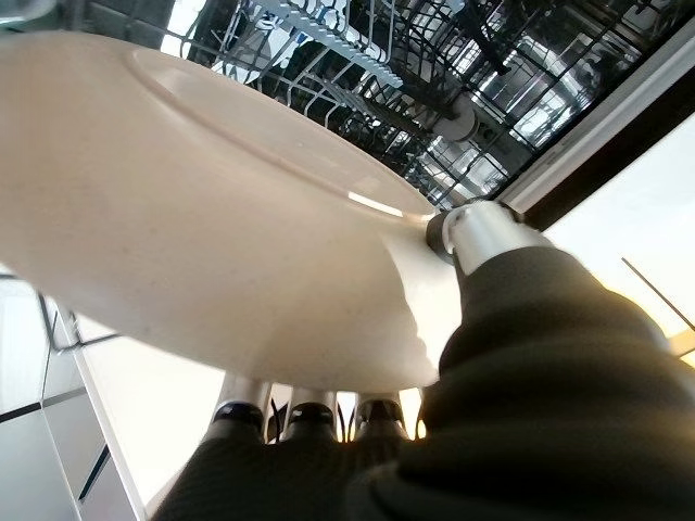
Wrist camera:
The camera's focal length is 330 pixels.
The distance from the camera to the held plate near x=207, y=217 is 0.079 m.
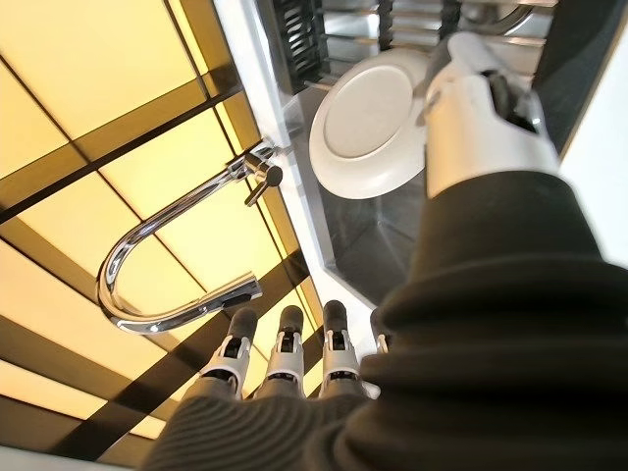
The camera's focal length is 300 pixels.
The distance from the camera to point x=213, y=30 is 0.489 m.
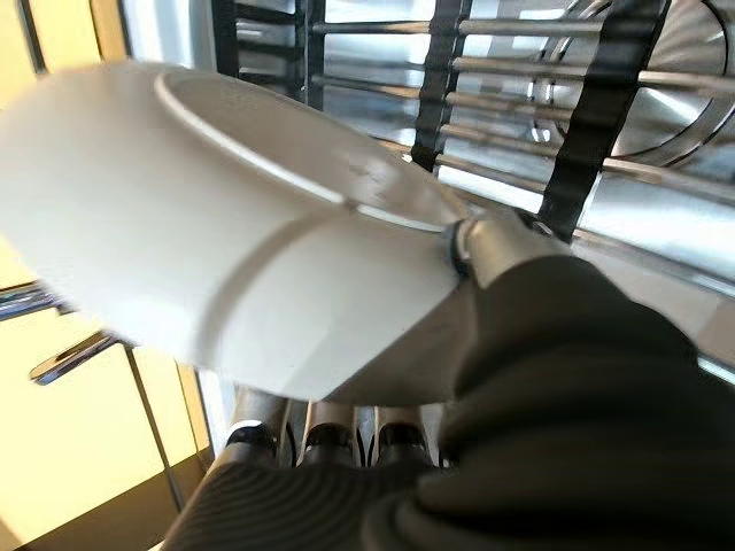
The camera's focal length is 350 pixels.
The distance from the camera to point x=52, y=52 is 0.273 m.
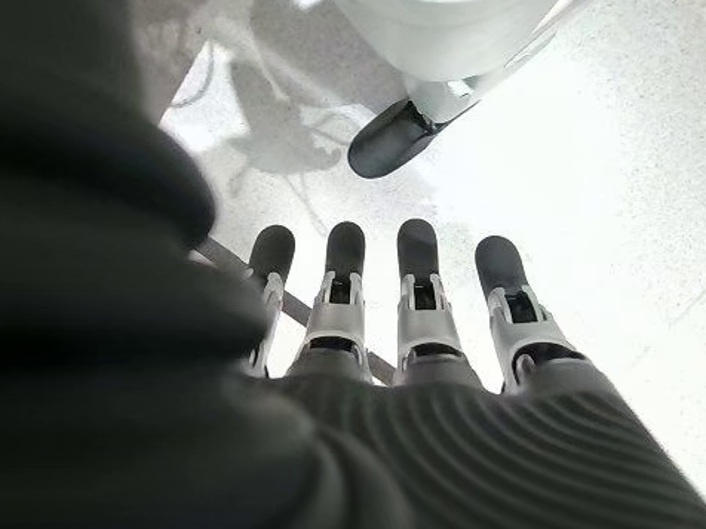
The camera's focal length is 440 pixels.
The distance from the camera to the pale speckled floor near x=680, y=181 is 0.515 m.
